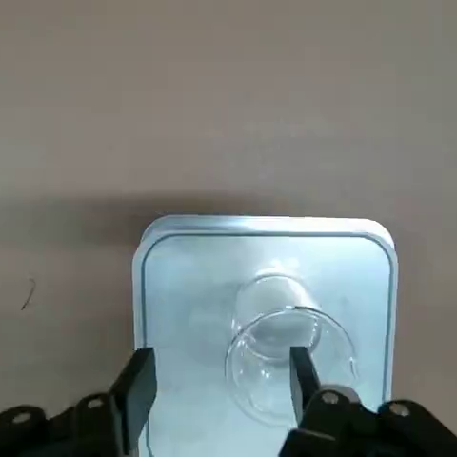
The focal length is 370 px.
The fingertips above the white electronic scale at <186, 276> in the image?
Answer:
no
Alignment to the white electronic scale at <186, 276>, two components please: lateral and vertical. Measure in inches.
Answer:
left: 0.9in, up: 1.0in
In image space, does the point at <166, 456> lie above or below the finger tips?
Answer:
below
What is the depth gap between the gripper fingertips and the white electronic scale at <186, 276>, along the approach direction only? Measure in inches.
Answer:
roughly 1.8in
